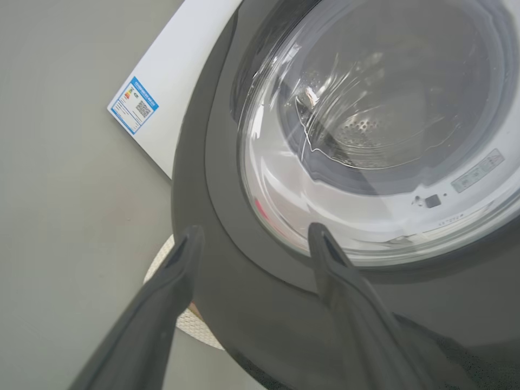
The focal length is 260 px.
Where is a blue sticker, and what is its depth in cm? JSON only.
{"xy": [136, 106], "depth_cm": 55.4}
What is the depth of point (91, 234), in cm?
49.0
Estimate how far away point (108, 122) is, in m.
0.599
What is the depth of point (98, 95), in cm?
60.3
